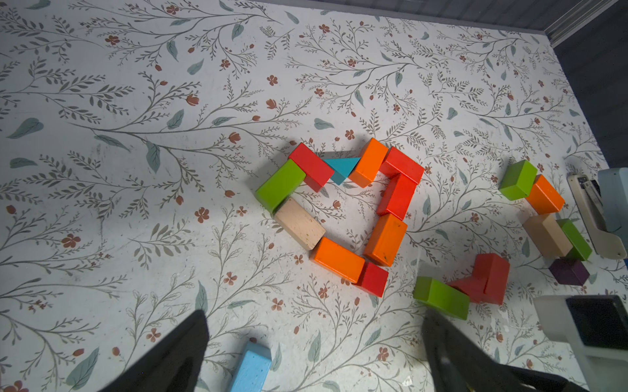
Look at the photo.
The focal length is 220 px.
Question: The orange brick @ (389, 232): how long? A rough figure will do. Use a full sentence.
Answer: The maximum extent of the orange brick @ (389, 232) is roughly 6 centimetres.

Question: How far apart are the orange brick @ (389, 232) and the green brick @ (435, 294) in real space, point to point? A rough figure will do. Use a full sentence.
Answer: A string stretched from the orange brick @ (389, 232) to the green brick @ (435, 294) would measure 9 centimetres.

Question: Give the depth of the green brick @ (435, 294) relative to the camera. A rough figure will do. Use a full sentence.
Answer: In camera coordinates, the green brick @ (435, 294) has a depth of 28 centimetres.

